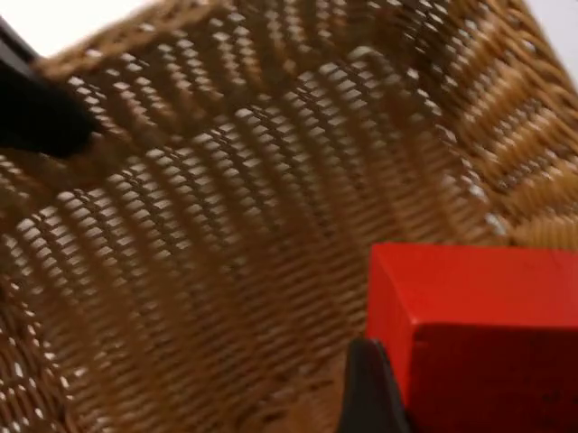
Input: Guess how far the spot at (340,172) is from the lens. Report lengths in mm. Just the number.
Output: 303
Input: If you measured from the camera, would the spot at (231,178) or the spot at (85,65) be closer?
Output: spot at (85,65)
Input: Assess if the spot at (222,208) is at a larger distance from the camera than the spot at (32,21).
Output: no
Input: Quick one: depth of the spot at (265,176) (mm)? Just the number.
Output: 300
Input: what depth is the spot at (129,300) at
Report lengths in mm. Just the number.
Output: 291
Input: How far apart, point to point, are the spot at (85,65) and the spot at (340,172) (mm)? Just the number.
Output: 139
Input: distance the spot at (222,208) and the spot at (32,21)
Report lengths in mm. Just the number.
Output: 219
